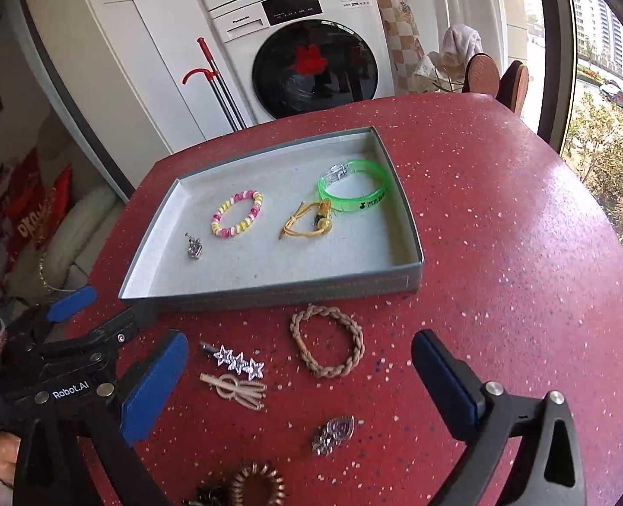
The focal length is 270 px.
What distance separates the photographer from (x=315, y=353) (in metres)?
0.185

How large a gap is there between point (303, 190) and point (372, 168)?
8.2 centimetres

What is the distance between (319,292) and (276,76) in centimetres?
99.5

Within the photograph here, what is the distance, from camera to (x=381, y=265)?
8.35 inches

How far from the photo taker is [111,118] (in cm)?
64.5

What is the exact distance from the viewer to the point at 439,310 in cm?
17.9

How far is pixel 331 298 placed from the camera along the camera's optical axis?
201 mm

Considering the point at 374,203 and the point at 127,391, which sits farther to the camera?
the point at 374,203

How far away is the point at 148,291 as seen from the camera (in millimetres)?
267

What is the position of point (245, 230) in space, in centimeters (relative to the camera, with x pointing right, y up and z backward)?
(-7.1, 2.4, -28.0)

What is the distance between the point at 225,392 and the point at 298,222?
0.565ft

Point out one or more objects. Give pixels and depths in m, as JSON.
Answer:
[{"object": "star clip", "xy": [236, 361], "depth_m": 0.185}]

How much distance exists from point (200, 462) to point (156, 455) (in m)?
0.049

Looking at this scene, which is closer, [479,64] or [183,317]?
[183,317]

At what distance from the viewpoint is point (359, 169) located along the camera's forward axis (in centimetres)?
29.1

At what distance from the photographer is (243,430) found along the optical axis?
0.158 metres

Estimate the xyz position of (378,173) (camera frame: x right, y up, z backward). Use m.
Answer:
(0.073, 0.085, -0.271)

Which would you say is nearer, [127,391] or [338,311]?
[127,391]
